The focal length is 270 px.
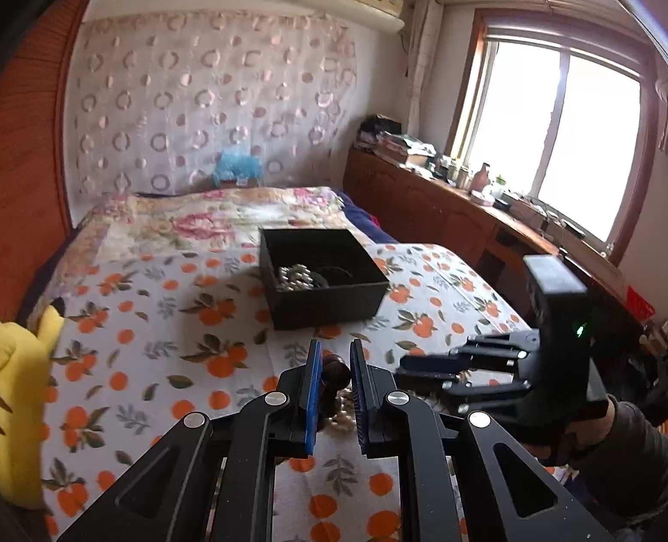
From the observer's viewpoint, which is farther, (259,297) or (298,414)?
(259,297)

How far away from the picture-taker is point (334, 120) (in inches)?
78.71

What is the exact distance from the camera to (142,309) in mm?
250

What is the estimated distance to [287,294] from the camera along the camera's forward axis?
248 millimetres

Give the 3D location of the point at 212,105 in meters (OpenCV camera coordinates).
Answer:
(-0.890, -1.229, 1.528)

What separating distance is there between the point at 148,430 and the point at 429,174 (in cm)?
196.5

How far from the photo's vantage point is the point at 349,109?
2.00 m

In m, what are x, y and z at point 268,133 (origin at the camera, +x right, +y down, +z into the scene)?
(-0.517, -1.097, 1.871)

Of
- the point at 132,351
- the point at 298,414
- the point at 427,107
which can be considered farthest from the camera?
the point at 427,107

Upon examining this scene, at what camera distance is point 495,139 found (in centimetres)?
156.9

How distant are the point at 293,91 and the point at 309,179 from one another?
2.639 feet

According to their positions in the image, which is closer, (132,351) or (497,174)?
(132,351)

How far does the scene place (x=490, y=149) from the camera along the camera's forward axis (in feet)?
5.34

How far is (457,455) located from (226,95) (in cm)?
217.4

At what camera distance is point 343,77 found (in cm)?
179.6

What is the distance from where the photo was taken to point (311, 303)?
0.877 ft

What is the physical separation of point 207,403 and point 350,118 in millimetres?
2387

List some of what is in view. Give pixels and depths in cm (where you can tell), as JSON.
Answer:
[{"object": "black box", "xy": [328, 307], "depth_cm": 28.0}, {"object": "yellow plush", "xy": [13, 397]}, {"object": "brown wooden bead bracelet", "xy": [335, 369]}, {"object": "pearl string", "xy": [296, 277]}, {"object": "wooden cabinet", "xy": [444, 212], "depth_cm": 149.6}]
